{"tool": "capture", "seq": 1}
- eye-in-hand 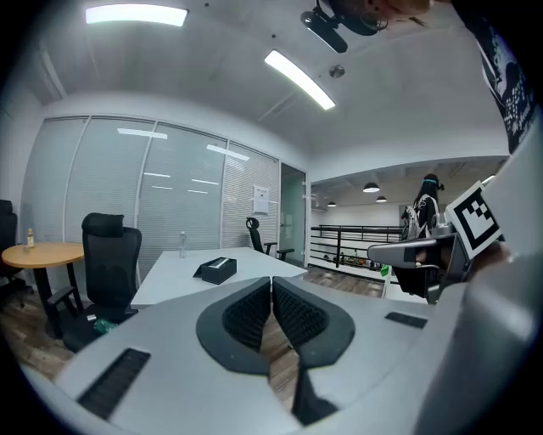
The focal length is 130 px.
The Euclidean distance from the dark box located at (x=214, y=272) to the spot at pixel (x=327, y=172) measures 10 ft.
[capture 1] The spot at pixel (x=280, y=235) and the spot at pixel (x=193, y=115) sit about 9 ft from each other.
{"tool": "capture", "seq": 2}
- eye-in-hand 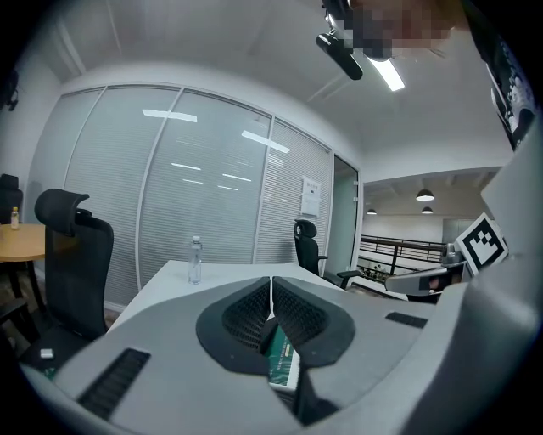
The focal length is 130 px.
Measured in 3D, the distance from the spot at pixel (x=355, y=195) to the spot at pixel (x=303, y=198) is 5 ft.
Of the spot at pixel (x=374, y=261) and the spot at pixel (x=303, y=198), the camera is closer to the spot at pixel (x=303, y=198).
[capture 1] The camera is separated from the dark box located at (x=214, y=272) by 2 ft.
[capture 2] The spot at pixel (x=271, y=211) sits 4 ft from the camera.
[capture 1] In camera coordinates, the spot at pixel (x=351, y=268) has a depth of 8 ft.
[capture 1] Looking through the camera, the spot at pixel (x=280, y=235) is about 9 ft away.
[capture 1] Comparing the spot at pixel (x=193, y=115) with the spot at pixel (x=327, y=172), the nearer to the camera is the spot at pixel (x=193, y=115).
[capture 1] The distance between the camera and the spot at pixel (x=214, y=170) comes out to 6 ft.
